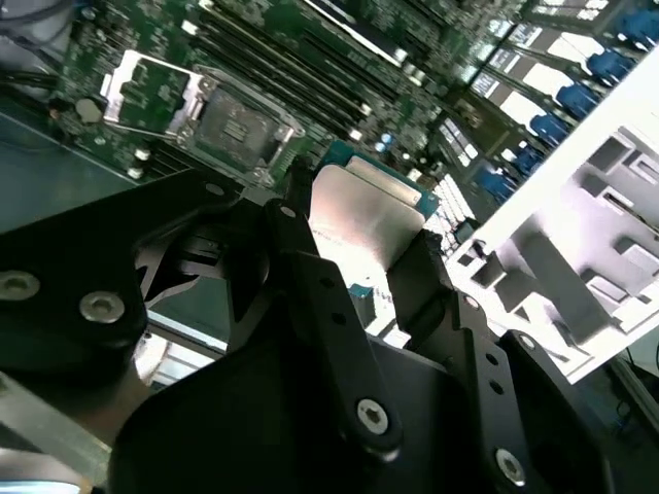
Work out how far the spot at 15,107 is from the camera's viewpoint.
35.7 centimetres

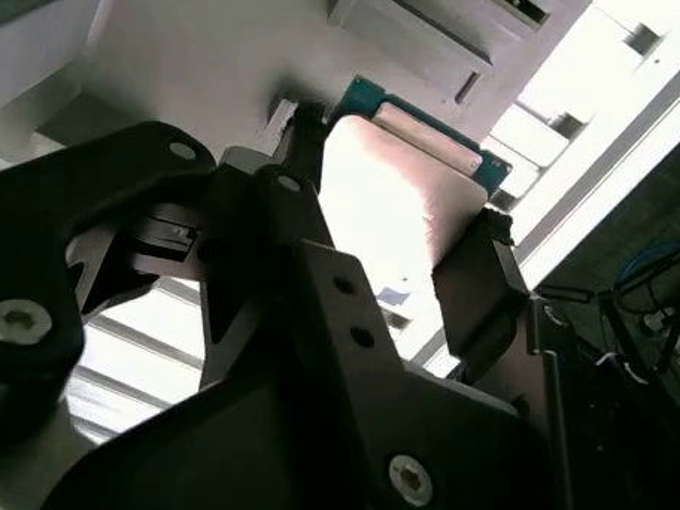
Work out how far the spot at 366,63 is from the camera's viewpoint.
21.1 centimetres

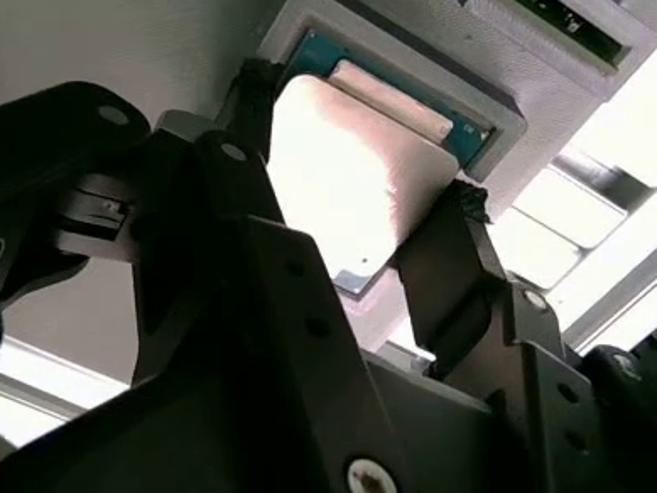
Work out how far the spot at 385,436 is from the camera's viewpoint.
7.1 centimetres

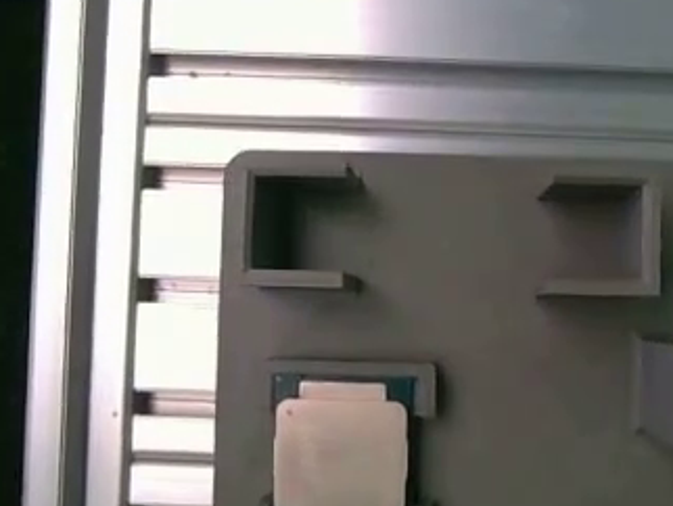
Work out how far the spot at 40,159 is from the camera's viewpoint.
30.9 centimetres

